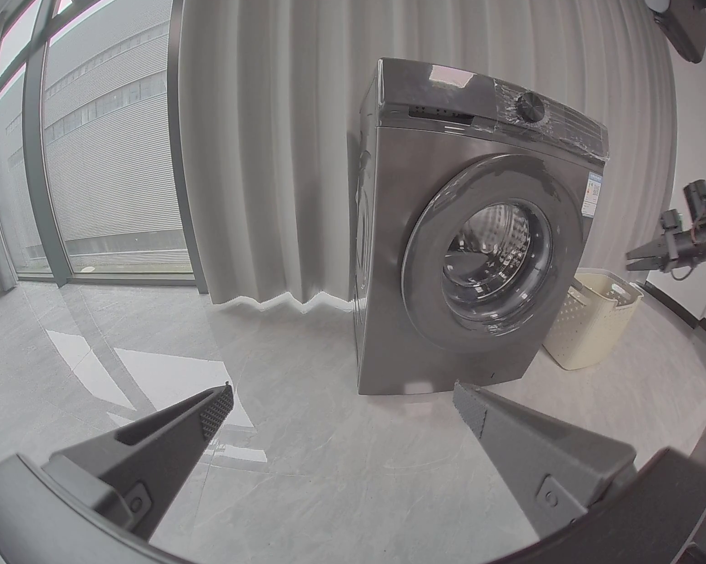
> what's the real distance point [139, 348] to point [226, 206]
~72.6 cm
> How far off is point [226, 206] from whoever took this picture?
~88.3 cm
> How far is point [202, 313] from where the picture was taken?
~101.1 cm
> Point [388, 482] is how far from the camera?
~47.5 cm
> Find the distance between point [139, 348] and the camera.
~75.6 cm
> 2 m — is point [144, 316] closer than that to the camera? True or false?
true
